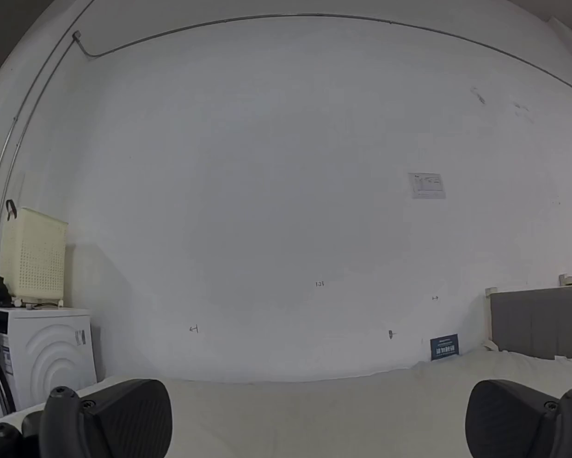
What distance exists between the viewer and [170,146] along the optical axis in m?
1.505

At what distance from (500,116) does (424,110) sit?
76.1 cm

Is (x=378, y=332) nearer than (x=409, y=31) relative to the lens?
Yes

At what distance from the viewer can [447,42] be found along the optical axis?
176.0 centimetres

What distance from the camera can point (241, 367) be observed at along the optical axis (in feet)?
3.770

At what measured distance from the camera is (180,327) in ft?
3.997

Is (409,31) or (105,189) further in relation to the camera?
(409,31)

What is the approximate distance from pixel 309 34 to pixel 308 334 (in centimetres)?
213.1

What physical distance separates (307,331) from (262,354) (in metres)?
0.241

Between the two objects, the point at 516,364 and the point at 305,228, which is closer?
the point at 516,364

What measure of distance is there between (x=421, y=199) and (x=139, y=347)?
5.744 feet

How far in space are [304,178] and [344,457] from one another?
1.244 metres

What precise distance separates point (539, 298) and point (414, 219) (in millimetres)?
764

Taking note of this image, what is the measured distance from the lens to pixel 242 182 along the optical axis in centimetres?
140.9

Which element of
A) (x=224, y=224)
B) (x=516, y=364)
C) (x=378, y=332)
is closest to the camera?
(x=516, y=364)

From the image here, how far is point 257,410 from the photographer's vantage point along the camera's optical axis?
742mm

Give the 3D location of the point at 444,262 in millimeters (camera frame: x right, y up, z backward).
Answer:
(851, -170, -1238)

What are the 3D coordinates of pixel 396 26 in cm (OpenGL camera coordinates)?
(91.9, 186.8, -180.1)

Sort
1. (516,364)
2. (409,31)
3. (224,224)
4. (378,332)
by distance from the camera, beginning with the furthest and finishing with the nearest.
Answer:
(409,31)
(224,224)
(378,332)
(516,364)

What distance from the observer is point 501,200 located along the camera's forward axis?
1320 mm

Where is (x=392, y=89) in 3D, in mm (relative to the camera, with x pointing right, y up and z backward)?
(704, 984, -1564)

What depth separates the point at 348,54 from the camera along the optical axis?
1.668 meters

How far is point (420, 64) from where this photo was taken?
1.645m
